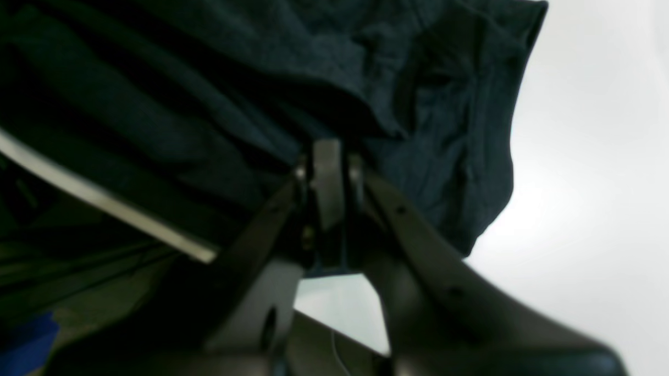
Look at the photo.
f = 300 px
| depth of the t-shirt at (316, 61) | 0.132 m |
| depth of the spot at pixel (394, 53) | 0.148 m |
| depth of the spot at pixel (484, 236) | 0.163 m |
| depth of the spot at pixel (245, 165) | 0.137 m |
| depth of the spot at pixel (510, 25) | 0.154 m |
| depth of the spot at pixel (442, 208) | 0.152 m |
